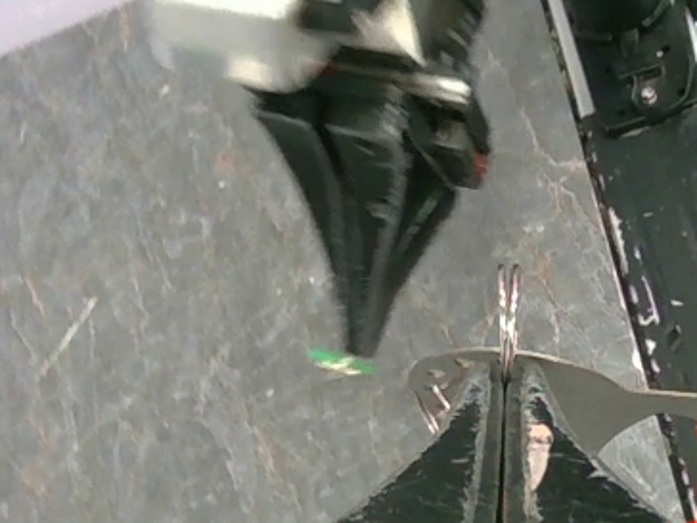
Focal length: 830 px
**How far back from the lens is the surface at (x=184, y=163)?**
Approximately 27.0 in.

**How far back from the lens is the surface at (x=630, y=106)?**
Approximately 19.7 in.

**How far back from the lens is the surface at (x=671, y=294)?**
Approximately 17.0 in.

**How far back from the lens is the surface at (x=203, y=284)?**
Approximately 23.8 in.

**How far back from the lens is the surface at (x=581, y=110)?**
Approximately 20.8 in.

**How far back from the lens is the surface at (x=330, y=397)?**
Approximately 19.9 in.

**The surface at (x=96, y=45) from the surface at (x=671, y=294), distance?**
Approximately 24.3 in.

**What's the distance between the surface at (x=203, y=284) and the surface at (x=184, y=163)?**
~4.9 in

